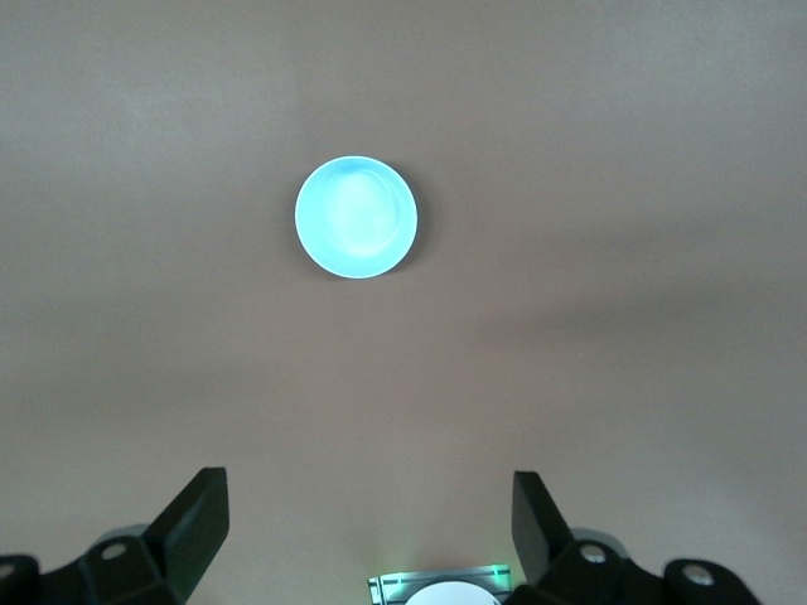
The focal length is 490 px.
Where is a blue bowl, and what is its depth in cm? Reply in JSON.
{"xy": [357, 213], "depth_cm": 51.8}
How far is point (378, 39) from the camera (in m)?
0.470
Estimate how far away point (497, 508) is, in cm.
63.8
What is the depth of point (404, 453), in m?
0.613
